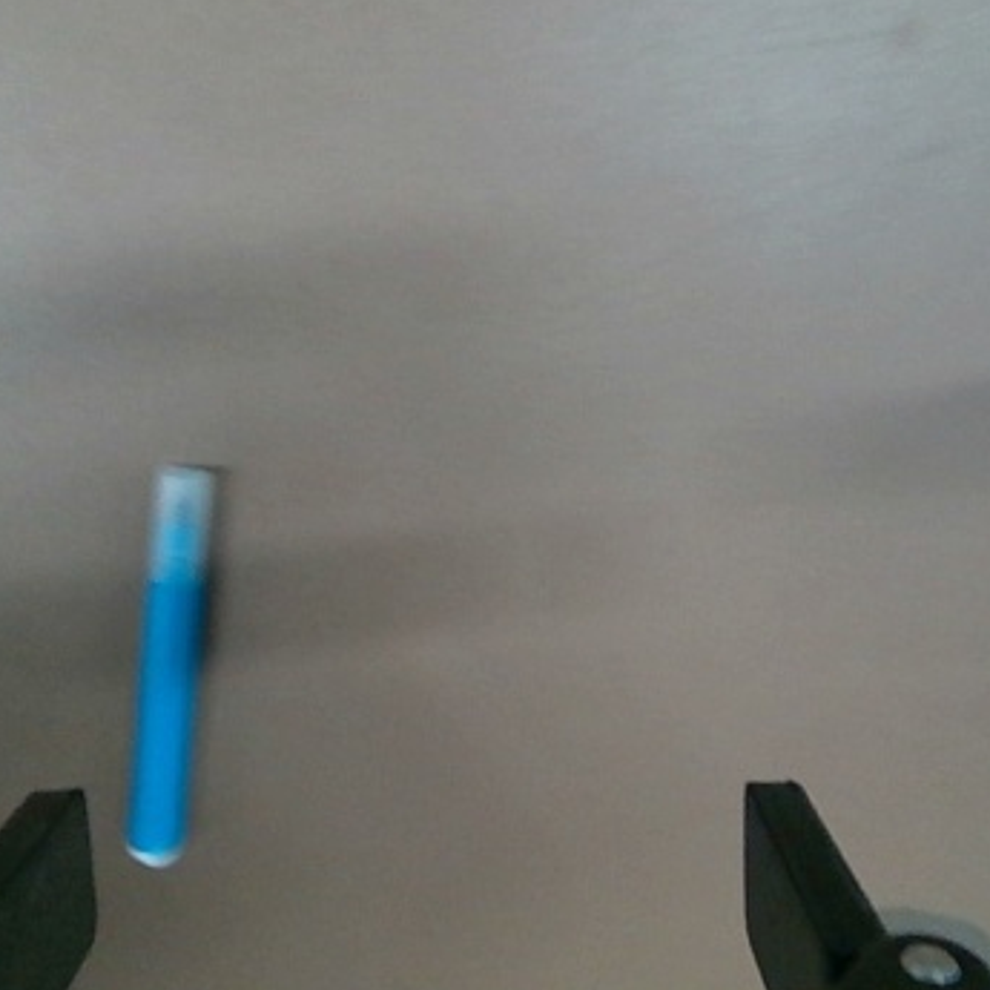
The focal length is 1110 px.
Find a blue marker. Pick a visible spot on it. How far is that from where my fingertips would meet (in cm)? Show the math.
Where the fingertips would meet: pixel (418, 804), depth ~ 16.4 cm
Blue marker: pixel (182, 489), depth ~ 34.4 cm
Forward = object depth - fingertip depth = 34.4 - 16.4 = 18.0 cm
Right of the fingertips ~ -8.5 cm
Down from the fingertips ~ -3.2 cm
Distance = sqrt(forward**2 + right**2 + down**2) = sqrt(18.0**2 + (-8.5)**2 + (-3.2)**2) = 20.2 cm
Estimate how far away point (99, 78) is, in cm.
32.3
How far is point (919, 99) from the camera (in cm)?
32.0
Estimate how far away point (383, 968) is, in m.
0.38
